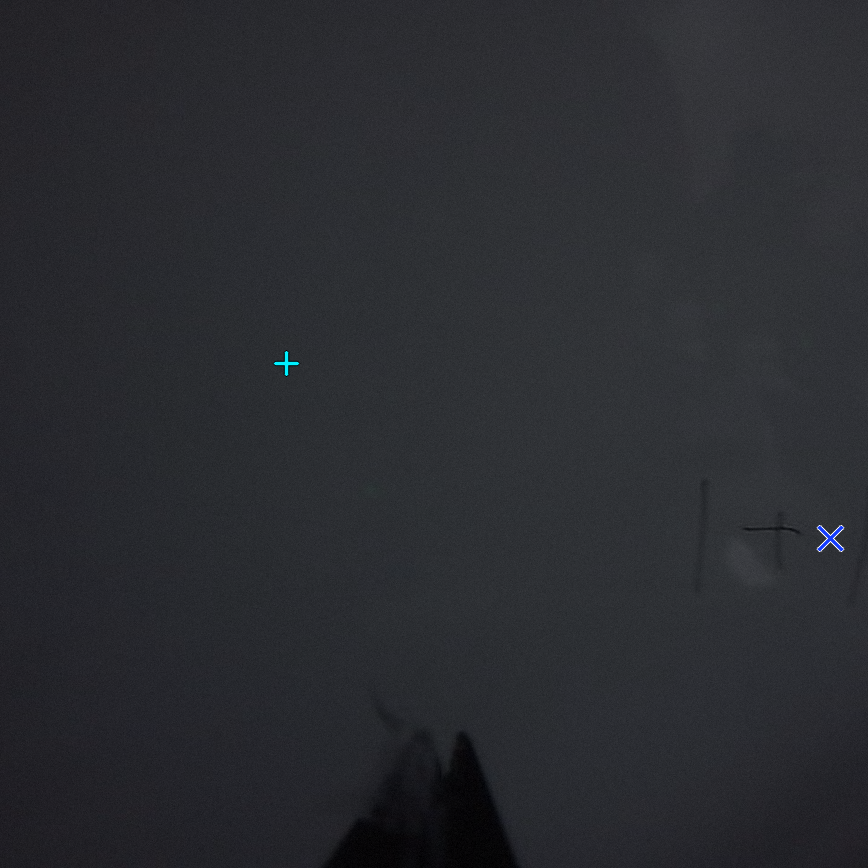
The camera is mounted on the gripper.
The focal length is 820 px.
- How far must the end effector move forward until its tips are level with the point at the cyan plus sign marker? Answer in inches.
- 11.8 inches
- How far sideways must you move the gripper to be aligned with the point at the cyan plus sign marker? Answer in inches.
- left by 4.2 inches
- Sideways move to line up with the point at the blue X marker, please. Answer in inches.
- right by 7.1 inches
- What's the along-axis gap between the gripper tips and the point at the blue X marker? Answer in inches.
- 12.2 inches
